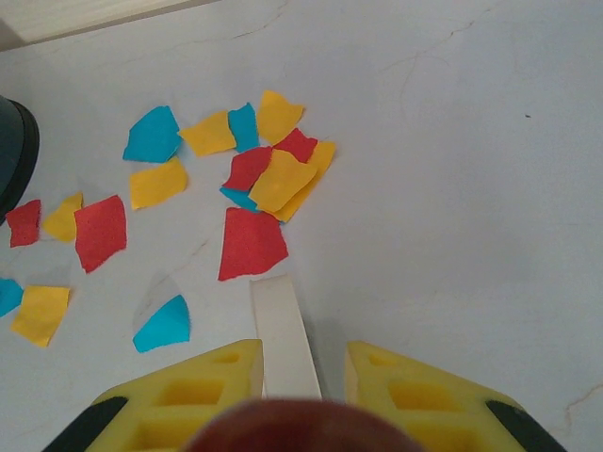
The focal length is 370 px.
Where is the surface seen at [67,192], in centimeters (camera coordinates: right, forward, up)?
(-23.2, 36.6, 3.3)

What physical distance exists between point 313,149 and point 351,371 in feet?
0.809

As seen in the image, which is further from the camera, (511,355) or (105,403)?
(511,355)

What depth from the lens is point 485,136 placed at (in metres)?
0.278

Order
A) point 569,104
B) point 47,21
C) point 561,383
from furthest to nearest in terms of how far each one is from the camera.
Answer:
1. point 47,21
2. point 569,104
3. point 561,383

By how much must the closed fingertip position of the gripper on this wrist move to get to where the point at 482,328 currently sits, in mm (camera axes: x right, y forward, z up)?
(112, 134, -30)

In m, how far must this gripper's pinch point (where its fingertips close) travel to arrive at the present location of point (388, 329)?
0.162

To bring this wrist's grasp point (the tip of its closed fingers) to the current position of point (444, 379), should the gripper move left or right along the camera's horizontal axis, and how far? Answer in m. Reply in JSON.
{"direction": "right", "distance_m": 0.027}

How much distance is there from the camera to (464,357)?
22.4cm

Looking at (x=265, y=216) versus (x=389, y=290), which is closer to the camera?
(x=389, y=290)

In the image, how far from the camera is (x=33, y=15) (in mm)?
466

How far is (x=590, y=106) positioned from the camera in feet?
0.877

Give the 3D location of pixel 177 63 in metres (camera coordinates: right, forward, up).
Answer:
(-0.134, 0.402, 0.178)

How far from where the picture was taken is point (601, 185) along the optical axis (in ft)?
0.800

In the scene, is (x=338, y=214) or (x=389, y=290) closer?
(x=389, y=290)

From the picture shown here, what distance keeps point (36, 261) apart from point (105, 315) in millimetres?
105

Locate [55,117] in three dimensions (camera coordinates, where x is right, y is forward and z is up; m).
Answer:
(-0.280, 0.419, 0.125)

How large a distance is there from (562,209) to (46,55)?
0.591 metres

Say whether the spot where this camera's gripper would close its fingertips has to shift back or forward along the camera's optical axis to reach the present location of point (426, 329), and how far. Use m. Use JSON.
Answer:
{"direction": "forward", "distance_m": 0.142}

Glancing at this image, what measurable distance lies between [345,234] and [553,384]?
15.4cm

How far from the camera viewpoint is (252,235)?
0.294 meters

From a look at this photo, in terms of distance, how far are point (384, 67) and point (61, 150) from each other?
34.3cm

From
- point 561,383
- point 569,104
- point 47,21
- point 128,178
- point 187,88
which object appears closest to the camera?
point 561,383

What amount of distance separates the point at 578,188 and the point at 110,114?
0.430m

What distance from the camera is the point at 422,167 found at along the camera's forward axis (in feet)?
0.923

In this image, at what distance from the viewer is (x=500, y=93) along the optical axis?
0.950 ft

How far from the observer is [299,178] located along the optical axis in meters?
0.299
